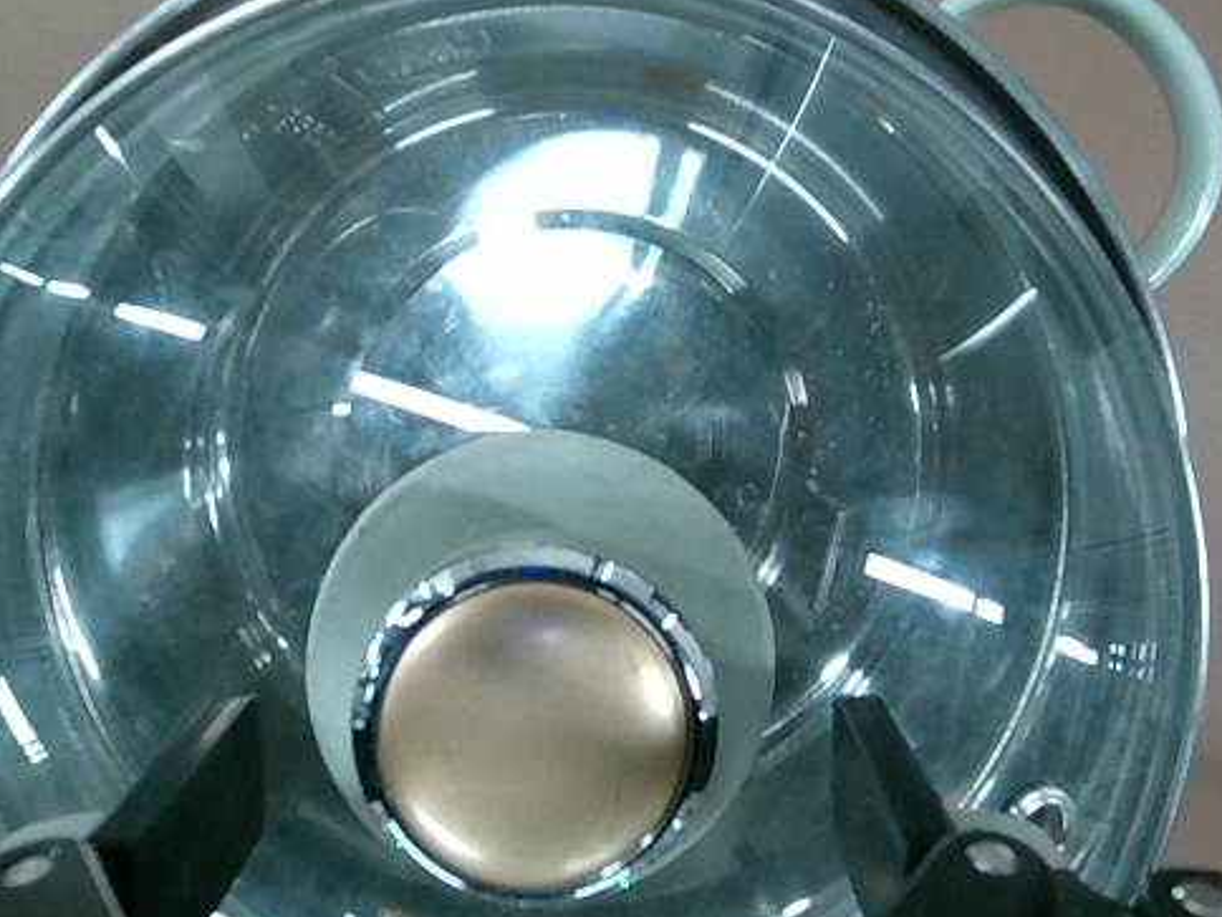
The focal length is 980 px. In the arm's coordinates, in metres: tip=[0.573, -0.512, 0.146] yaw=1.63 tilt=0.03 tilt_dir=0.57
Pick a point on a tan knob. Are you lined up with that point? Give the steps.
Tan knob: pixel (528, 731)
Spot straight below the gripper: (549, 717)
Offset right in the image ≈ -0.001 m
Offset up in the image ≈ 0.018 m
Image right, in the arm's axes = (cos(yaw), sin(yaw)) = (cos(1.63), sin(1.63)) = (-0.059, 0.998)
Image up, in the arm's axes = (-sin(yaw), cos(yaw)) = (-0.998, -0.059)
Move = offset right × image right + offset up × image up = -0.001 × (-0.059, 0.998) + 0.018 × (-0.998, -0.059) = (-0.018, -0.002) m
New position = tip + move = (0.573, -0.512) + (-0.018, -0.002) = (0.555, -0.514) m
Distance to move = √((-0.018)² + (-0.002)²) = 0.018 m
Lined up (within 0.02 m)? 0.018 < 0.02, so yes
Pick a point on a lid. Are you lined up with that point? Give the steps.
Lid: pixel (554, 233)
Spot straight below the gripper: (549, 717)
Offset right in the image ≈ 0.002 m
Offset up in the image ≈ 0.081 m
Image right, in the arm's axes = (cos(yaw), sin(yaw)) = (cos(1.63), sin(1.63)) = (-0.059, 0.998)
Image up, in the arm's axes = (-sin(yaw), cos(yaw)) = (-0.998, -0.059)
Move = offset right × image right + offset up × image up = 0.002 × (-0.059, 0.998) + 0.081 × (-0.998, -0.059) = (-0.081, -0.003) m
New position = tip + move = (0.573, -0.512) + (-0.081, -0.003) = (0.492, -0.515) m
Distance to move = √((-0.081)² + (-0.003)²) = 0.081 m
Lined up (within 0.02 m)? 0.081 ≥ 0.02, so no
